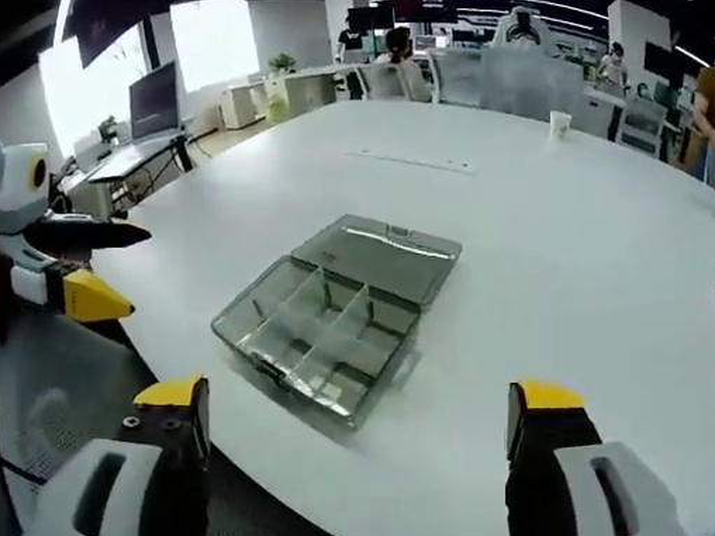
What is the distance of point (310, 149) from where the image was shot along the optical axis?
712mm

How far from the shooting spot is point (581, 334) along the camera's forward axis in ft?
0.801

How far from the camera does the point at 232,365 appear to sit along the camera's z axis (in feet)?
0.894

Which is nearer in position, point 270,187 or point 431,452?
point 431,452

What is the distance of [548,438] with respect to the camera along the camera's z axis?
0.211 ft

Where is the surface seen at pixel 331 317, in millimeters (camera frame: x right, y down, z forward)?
(-27, 52, 310)

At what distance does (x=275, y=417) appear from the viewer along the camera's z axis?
230mm

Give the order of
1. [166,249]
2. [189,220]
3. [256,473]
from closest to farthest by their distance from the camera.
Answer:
[256,473], [166,249], [189,220]

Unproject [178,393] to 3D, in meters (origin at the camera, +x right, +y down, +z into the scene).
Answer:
(-0.065, 0.047, 0.088)

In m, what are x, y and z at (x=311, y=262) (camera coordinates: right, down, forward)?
(-0.051, -0.006, 0.332)

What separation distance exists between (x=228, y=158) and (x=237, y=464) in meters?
0.794

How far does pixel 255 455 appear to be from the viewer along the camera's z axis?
0.203 metres

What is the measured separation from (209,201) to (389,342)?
0.488 meters

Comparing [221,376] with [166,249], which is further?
[166,249]

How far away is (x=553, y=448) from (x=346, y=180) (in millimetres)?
536

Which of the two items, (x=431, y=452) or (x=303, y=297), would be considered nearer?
(x=431, y=452)

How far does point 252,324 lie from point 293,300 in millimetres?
70

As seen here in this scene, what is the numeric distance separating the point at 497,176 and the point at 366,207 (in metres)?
0.270

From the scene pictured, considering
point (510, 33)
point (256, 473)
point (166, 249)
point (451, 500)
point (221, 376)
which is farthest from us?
point (510, 33)

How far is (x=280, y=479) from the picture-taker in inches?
7.39

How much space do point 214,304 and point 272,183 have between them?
325 mm

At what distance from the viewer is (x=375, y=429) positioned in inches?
8.53

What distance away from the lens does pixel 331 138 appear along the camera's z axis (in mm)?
759
